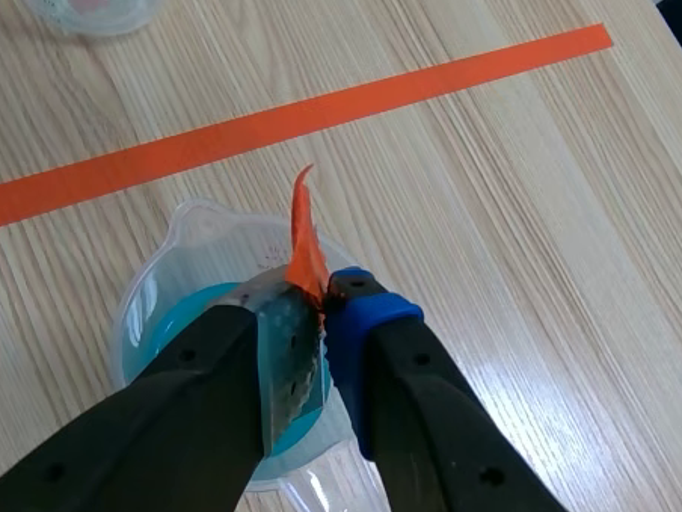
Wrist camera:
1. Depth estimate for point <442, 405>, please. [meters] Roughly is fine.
The depth is 0.08 meters.
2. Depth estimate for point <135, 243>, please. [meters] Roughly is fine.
The depth is 0.29 meters.
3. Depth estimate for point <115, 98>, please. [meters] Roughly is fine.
The depth is 0.31 meters.
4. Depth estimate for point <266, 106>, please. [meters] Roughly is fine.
The depth is 0.33 meters.
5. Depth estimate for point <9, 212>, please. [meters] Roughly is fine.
The depth is 0.28 meters.
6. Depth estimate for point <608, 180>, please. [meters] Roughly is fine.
The depth is 0.38 meters.
